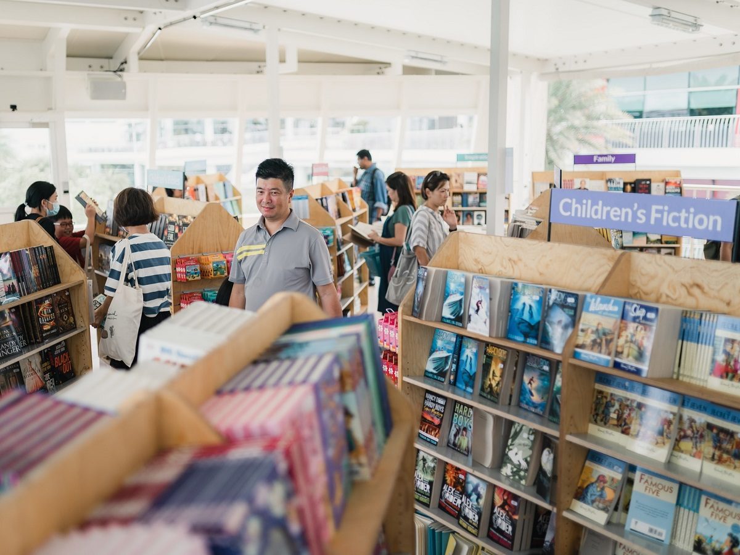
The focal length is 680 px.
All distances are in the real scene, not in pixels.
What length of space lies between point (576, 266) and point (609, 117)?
1738cm

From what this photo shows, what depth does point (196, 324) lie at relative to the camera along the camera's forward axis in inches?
66.6

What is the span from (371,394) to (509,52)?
13432mm

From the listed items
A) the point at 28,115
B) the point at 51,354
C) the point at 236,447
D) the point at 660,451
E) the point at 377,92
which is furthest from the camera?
the point at 377,92

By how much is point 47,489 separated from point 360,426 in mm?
705

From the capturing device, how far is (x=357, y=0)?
9172 mm

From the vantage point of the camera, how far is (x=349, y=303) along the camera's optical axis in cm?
729

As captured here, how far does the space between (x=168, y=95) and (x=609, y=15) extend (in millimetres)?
7978

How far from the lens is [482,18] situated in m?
10.3

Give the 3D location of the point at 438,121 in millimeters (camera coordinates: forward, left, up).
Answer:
(16062, -1616, 3660)

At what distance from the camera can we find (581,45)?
41.9 feet

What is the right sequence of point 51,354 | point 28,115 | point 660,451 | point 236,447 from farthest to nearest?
point 28,115, point 51,354, point 660,451, point 236,447

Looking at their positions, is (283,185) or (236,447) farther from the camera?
(283,185)

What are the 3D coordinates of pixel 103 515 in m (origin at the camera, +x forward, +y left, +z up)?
(1.06, 0.41, -0.37)

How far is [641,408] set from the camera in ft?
8.95

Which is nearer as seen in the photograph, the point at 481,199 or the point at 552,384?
the point at 552,384

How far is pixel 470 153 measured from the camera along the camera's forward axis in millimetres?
11414

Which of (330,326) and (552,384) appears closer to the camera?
(330,326)

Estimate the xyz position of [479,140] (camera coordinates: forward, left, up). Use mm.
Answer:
(16094, -2578, 3217)

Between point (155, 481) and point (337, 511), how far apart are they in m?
0.41

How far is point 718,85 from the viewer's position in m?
19.0

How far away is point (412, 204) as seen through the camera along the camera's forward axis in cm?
627

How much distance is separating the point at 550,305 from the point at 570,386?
368 millimetres
